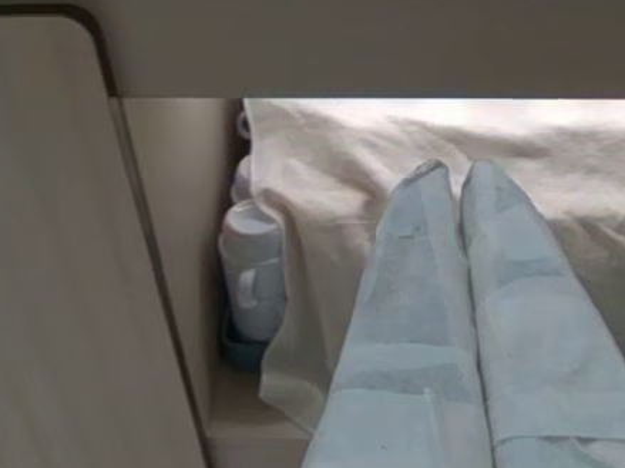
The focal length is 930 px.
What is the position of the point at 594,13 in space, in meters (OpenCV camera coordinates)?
(0.170, -0.133, 0.550)

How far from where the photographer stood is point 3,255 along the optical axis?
0.733 meters

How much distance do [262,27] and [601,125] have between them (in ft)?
1.353

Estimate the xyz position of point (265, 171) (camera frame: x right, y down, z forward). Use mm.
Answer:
(-45, -61, 906)

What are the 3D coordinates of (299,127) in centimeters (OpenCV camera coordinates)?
(-1.2, -10.5, 91.2)

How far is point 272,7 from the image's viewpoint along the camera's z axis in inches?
22.57

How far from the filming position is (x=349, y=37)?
1.906 ft

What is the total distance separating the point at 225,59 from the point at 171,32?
0.122ft

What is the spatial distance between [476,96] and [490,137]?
0.281 m

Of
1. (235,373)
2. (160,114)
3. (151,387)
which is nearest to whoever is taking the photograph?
(160,114)

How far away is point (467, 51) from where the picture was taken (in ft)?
1.894

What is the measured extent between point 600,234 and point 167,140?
39.3 cm

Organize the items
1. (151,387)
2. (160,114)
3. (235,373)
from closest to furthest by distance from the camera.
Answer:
(160,114), (151,387), (235,373)

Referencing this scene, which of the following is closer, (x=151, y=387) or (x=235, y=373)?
(x=151, y=387)

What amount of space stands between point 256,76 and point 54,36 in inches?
5.01

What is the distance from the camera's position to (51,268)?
2.420 ft

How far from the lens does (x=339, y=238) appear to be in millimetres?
858

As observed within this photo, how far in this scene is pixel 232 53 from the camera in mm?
598

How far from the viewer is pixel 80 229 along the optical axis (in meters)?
0.705

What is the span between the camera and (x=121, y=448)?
0.900m

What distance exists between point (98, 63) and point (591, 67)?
0.312 m
